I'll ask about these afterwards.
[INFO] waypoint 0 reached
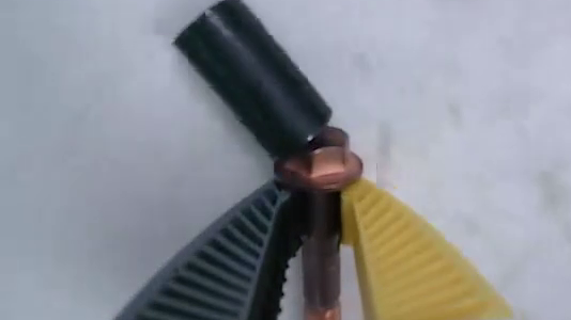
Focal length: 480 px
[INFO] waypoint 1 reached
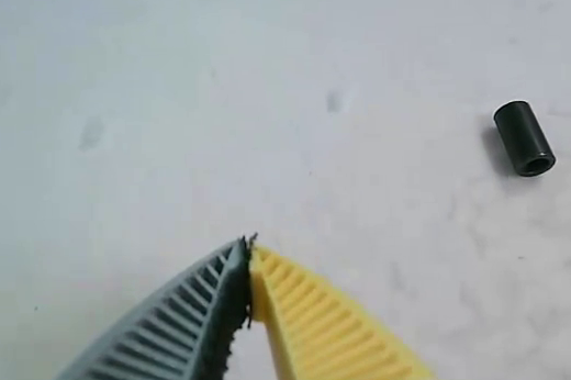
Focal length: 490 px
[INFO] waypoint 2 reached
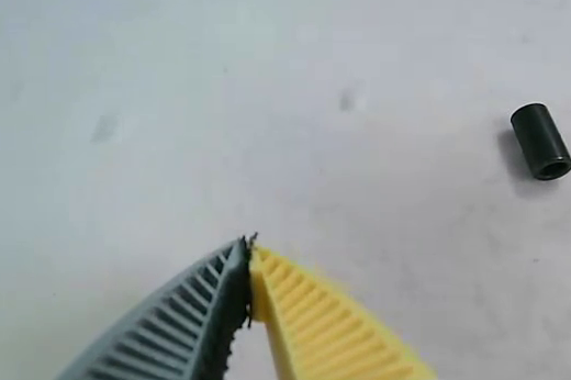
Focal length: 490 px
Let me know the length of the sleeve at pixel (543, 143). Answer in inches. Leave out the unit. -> 1.5
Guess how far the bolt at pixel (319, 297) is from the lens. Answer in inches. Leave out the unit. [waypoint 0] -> 4.9
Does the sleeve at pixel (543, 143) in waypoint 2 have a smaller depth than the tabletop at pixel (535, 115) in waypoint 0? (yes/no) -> No.
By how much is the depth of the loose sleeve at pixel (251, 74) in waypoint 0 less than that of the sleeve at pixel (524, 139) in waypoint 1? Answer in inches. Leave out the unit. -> 4.8
